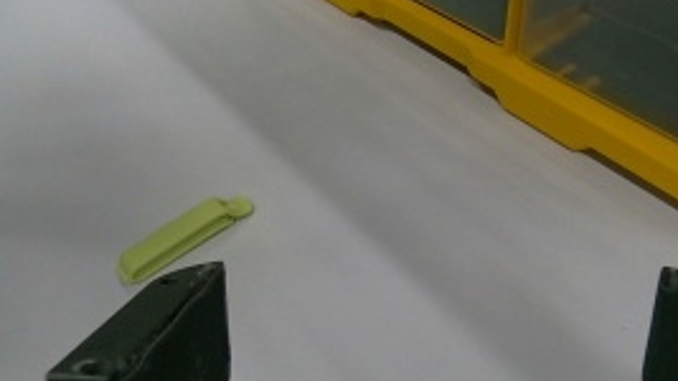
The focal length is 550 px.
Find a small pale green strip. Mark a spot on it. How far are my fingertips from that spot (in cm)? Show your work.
Where the fingertips would meet: at (426, 283), depth ≈ 11.2 cm
Small pale green strip: at (186, 237), depth ≈ 25.4 cm
Forward = object depth - fingertip depth = 25.4 - 11.2 = 14.2 cm
Right of the fingertips ≈ -9.9 cm
Down from the fingertips ≈ -1.3 cm
Straight-line distance = sqrt(forward^2 + right^2 + down^2) = sqrt(14.2^2 + (-9.9)^2 + (-1.3)^2) = 17.4 cm
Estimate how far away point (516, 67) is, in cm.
29.3
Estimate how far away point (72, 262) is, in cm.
26.1
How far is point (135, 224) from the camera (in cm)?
27.4
